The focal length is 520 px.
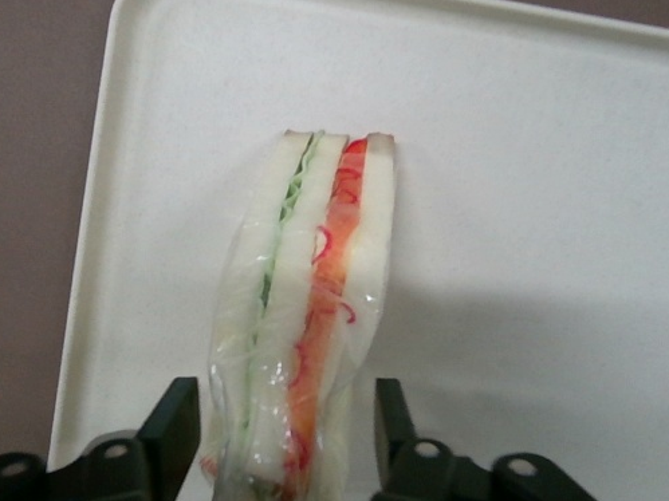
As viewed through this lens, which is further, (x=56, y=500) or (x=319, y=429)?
(x=319, y=429)

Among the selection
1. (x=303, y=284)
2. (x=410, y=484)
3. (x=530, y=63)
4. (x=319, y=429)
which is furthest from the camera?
(x=530, y=63)

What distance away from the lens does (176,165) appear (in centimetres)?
21.9

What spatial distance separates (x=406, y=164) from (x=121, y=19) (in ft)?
0.428

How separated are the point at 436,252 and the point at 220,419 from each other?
12.1 centimetres

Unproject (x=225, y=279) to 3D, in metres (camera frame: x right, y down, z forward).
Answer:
(-0.034, 0.009, 0.163)

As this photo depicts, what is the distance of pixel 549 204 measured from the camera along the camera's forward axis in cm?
21.8

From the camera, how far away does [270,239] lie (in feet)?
0.549

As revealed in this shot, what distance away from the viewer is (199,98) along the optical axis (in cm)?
21.6

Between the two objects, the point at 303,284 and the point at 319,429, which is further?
the point at 303,284

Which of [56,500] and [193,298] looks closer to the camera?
[56,500]

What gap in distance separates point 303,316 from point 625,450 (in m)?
0.171

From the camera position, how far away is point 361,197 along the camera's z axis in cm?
17.9

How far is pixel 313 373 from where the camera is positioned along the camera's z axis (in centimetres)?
14.2

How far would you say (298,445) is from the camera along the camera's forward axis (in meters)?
0.129

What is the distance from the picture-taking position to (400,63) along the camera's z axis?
0.213 meters

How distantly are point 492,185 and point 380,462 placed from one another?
0.416 feet

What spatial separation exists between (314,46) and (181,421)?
153 mm

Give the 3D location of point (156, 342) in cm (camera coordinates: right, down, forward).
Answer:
(-7.8, 4.0, 22.7)

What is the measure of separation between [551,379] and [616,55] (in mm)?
138

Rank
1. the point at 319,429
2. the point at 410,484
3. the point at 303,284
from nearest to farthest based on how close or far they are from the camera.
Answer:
1. the point at 410,484
2. the point at 319,429
3. the point at 303,284

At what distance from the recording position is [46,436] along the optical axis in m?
0.236

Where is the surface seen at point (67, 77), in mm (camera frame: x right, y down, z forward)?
(-115, -75, 219)
